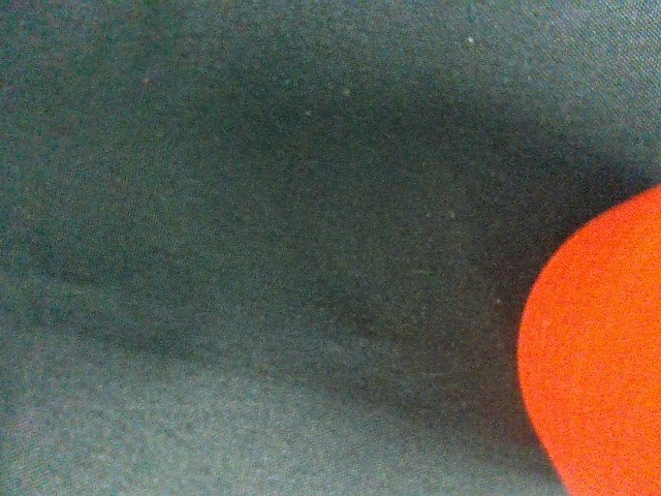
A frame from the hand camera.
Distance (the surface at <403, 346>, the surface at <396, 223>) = 2.3 centimetres
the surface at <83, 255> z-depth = 12.0 centimetres
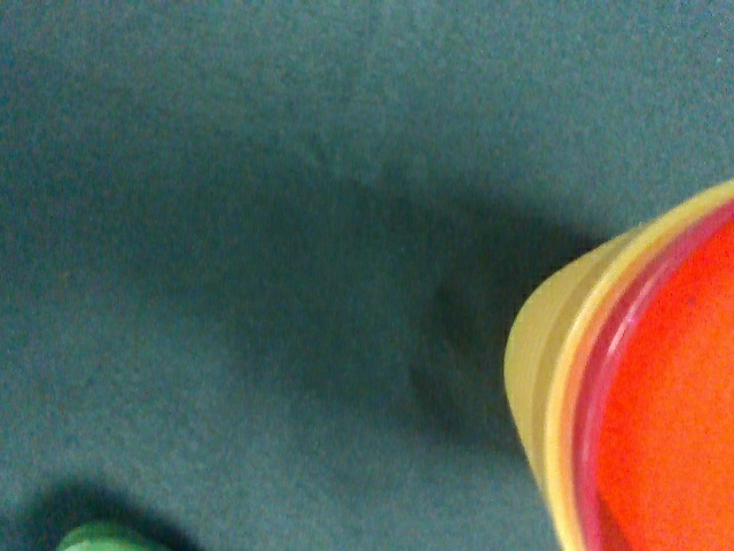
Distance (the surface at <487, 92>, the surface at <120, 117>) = 9.6 centimetres
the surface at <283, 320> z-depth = 18.2 centimetres
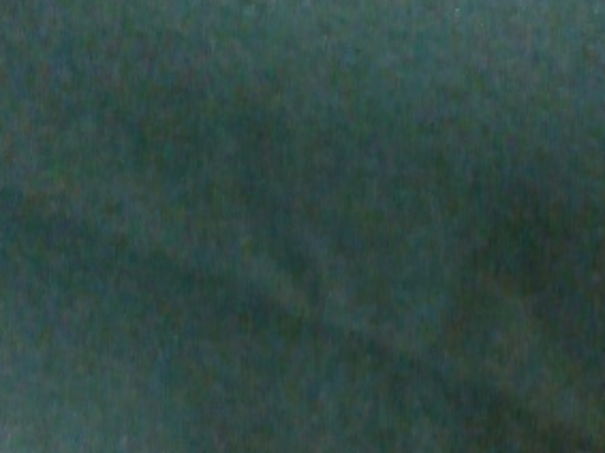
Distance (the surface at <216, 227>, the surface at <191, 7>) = 2.7 centimetres
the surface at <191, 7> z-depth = 16.6 centimetres
